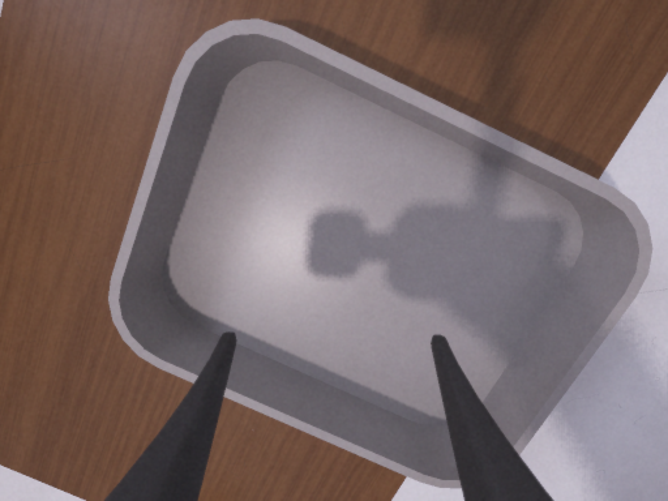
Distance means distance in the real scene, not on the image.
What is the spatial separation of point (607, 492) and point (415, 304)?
7.70 inches

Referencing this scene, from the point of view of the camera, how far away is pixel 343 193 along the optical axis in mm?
209

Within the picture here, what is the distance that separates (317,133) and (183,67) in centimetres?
7.3

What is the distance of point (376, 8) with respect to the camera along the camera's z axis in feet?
0.615

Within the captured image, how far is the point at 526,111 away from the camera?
0.195 metres

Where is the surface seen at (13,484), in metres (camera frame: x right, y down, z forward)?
(-0.252, 0.184, 0.284)

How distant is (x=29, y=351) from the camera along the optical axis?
0.252 metres

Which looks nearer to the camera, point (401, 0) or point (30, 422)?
point (401, 0)

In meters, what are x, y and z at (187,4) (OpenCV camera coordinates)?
(-0.078, -0.131, 0.193)

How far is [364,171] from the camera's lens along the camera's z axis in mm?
205

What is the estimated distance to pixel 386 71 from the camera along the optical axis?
194 millimetres

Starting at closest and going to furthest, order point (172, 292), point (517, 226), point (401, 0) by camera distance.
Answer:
point (401, 0) < point (517, 226) < point (172, 292)

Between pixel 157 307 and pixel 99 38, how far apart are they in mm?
155

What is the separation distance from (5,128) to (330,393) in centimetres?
25.4

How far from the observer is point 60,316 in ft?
0.799

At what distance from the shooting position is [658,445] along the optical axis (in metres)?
0.239

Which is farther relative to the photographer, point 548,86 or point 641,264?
point 548,86
